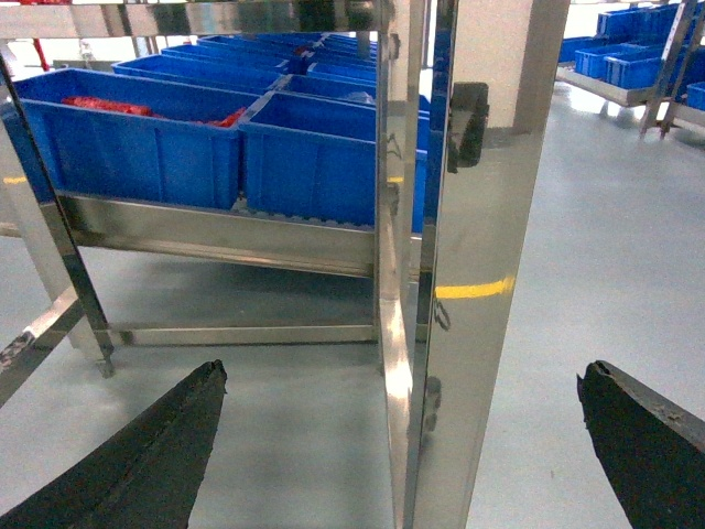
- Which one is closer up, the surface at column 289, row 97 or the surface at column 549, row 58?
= surface at column 549, row 58
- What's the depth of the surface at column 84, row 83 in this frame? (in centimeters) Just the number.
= 103.2
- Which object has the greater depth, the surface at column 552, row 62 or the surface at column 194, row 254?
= surface at column 194, row 254
